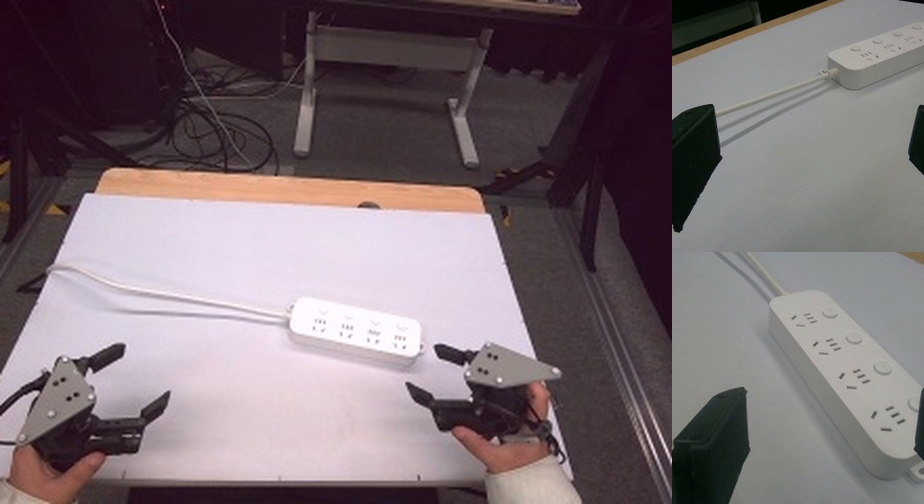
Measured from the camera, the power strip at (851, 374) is 22.3cm away.
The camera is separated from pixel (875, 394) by 21.1cm.
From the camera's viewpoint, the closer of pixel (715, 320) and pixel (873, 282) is pixel (715, 320).
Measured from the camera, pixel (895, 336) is 31.9cm away.
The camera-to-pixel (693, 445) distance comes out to 6.5cm.
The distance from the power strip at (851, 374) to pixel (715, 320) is 16.8cm.
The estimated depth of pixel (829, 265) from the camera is 42.6cm.
